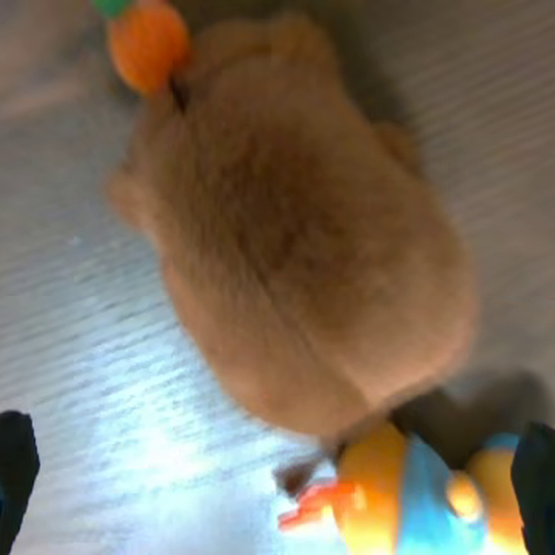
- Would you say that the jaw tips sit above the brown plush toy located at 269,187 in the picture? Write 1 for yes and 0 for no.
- 0
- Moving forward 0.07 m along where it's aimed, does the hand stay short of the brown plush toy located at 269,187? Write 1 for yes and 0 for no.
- 0
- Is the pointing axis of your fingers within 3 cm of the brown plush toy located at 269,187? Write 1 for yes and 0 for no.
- 0
